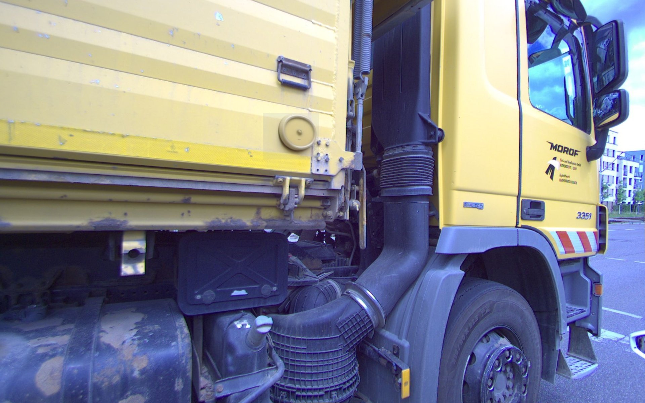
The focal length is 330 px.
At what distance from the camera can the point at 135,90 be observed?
1170 millimetres

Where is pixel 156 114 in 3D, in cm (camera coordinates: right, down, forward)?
(-63, -32, 124)

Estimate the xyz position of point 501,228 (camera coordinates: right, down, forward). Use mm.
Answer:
(937, 124, 1760)

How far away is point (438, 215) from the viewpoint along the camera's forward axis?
1528 mm

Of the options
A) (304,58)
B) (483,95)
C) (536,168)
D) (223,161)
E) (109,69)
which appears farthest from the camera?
(536,168)

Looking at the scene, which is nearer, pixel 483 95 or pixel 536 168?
pixel 483 95

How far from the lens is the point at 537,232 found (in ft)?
6.65

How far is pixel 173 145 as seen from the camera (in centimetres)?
127

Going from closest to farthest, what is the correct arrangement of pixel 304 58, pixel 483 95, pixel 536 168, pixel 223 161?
pixel 304 58 → pixel 223 161 → pixel 483 95 → pixel 536 168

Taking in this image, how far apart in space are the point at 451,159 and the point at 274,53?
3.41ft

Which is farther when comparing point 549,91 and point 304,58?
point 549,91

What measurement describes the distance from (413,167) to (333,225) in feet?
3.79

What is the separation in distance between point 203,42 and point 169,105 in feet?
1.11

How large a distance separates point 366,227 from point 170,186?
127 centimetres

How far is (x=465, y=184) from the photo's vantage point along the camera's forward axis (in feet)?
5.30

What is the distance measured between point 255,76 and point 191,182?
41cm

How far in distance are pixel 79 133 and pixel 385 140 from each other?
131cm

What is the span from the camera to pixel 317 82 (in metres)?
1.23

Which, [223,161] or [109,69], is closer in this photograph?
[109,69]

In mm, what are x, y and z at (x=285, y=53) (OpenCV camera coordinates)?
(-135, -493, 1125)

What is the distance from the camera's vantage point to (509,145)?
5.79 feet

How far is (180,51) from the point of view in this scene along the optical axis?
1.02 m

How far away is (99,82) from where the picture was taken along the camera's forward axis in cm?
110
